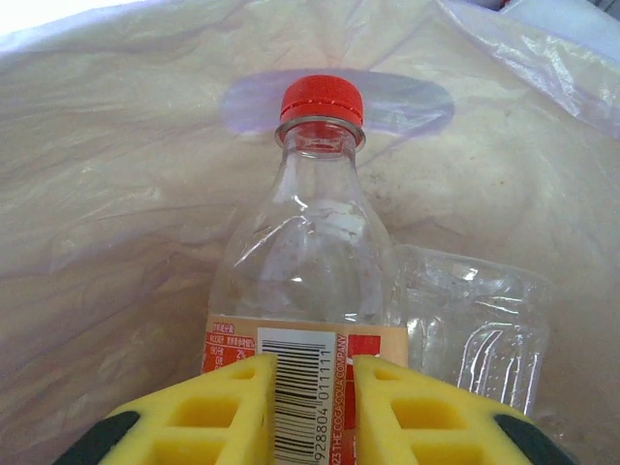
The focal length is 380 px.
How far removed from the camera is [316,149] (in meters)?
0.113

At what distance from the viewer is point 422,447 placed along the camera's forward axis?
5.3cm

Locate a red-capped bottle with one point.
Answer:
(307, 252)

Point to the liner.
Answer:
[116,194]

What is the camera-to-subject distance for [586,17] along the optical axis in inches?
19.57
